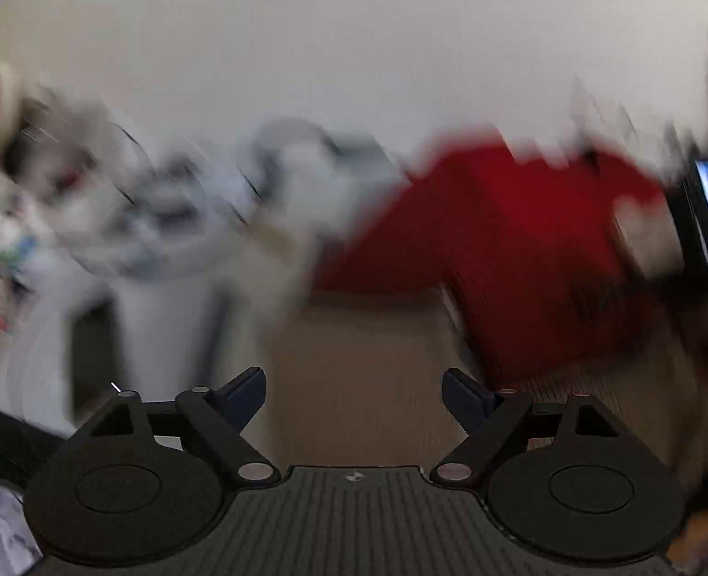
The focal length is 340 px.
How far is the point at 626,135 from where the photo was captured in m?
0.474

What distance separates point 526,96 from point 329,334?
0.529m

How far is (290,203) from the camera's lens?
0.442 m

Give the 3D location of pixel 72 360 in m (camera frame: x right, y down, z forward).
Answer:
(-0.274, 0.069, 0.240)

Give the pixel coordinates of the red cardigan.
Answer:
[512,246]

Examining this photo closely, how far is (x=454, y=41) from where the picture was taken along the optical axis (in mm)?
420

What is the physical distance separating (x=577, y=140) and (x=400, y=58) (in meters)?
0.374

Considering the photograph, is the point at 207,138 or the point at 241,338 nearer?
the point at 241,338

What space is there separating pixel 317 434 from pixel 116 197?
1.835 feet

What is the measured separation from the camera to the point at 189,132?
0.522 m

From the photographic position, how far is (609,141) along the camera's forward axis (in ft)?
1.619

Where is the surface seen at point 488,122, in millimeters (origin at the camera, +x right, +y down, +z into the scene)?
(236, -291, 516)

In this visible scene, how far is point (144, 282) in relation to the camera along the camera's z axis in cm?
32.5

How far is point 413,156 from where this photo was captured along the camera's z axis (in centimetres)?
52.7

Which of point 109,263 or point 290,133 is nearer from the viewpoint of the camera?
point 109,263

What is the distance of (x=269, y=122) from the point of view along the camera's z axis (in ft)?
1.724

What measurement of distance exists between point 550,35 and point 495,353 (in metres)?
0.549

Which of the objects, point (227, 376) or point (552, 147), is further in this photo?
point (552, 147)
